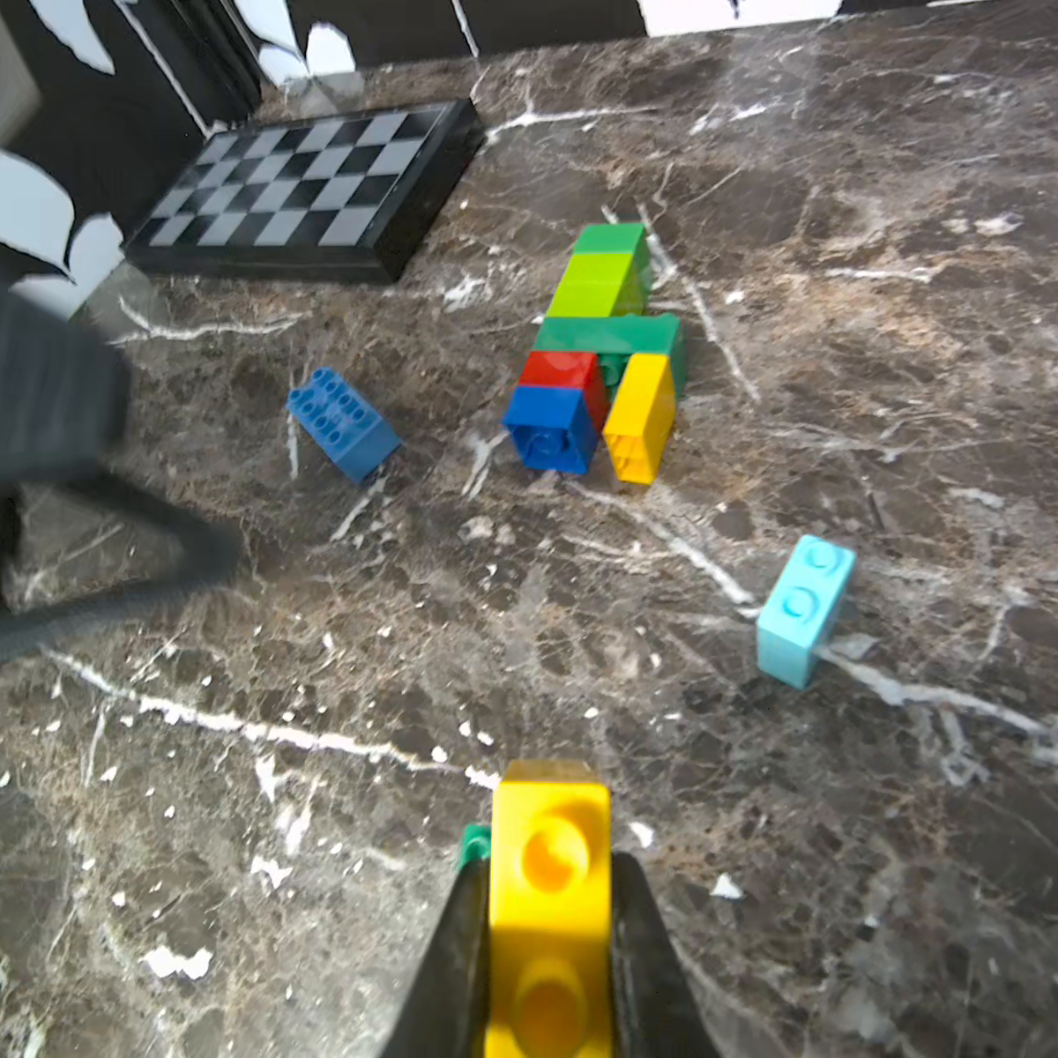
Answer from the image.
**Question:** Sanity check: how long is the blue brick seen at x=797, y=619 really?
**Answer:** ~4.4 cm.

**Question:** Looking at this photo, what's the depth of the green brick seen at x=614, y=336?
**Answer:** ~25.6 cm.

